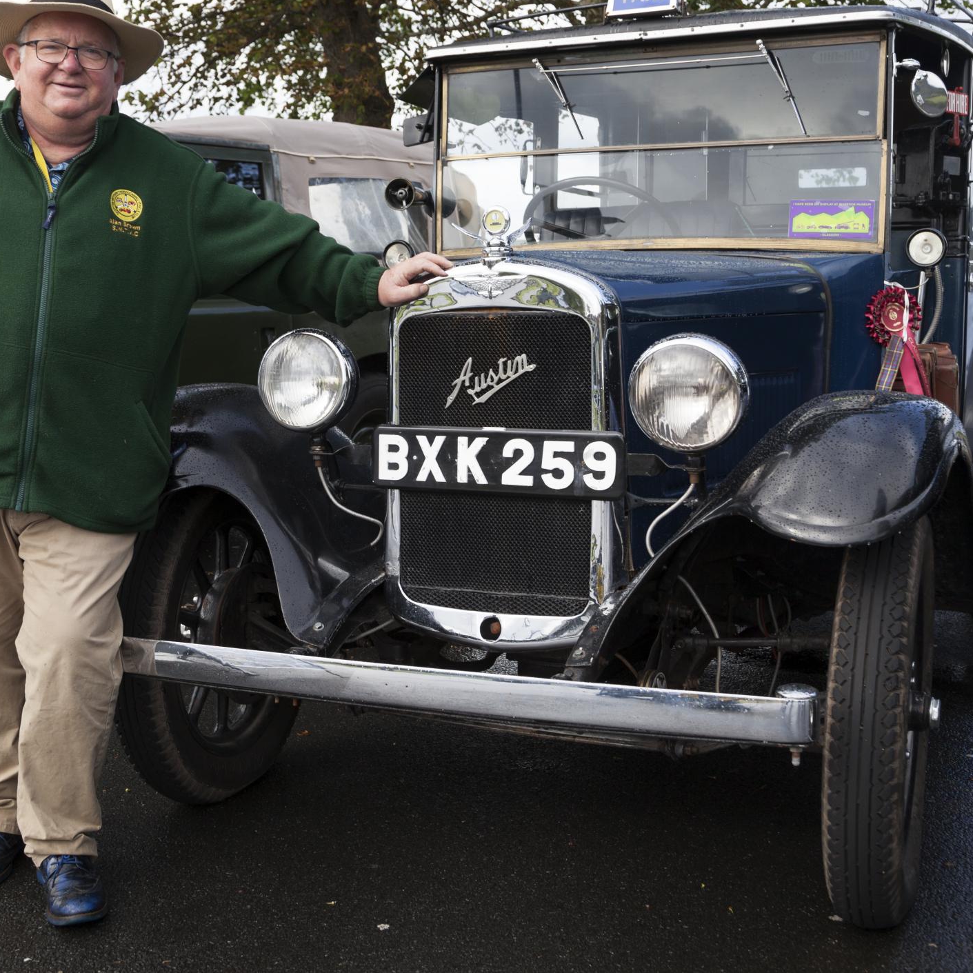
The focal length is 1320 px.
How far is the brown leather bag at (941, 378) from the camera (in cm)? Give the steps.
Edges: (935, 342), (956, 414)
True span ≈ 22.7 cm
Span in pixels = √((956 - 935)² + (414 - 342)²) = 75 px
Depth = focal length × true span / span in pixels = 1320 × 22.7 / 75 = 399.5 cm
